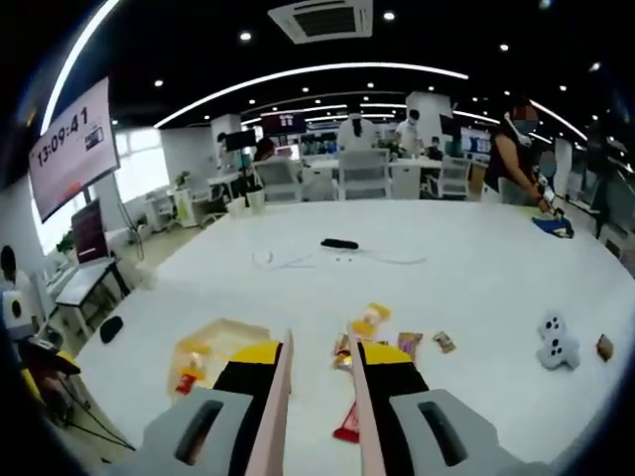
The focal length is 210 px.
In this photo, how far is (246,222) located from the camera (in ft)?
3.08

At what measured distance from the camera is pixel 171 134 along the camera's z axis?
388.4cm

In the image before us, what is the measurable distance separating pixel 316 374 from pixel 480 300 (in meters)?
0.37

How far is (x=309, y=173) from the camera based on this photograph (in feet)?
8.48

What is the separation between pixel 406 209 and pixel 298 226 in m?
0.49

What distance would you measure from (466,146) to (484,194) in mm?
3826

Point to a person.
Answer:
(516, 149)

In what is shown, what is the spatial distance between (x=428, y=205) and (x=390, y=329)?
78.7cm

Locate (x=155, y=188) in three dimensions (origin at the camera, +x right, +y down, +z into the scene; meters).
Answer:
(-3.975, -1.370, 3.720)

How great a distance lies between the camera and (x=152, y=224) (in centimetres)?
345.6

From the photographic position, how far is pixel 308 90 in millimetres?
4336

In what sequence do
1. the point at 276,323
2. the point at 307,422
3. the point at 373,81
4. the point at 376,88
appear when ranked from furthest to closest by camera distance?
the point at 376,88, the point at 373,81, the point at 276,323, the point at 307,422

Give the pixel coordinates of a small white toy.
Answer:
[556,342]

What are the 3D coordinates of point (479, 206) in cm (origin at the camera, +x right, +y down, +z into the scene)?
(84.9, -21.1, 87.8)

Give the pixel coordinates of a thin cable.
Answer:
(288, 260)

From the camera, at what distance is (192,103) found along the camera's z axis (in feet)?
9.81

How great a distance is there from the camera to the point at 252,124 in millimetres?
5242

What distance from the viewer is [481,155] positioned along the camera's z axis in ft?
11.25

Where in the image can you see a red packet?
(347, 426)

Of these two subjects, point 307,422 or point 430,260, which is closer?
point 307,422

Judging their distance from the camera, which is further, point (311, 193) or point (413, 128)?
point (413, 128)

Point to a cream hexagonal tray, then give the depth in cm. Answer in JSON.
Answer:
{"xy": [238, 332], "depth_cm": 34.7}
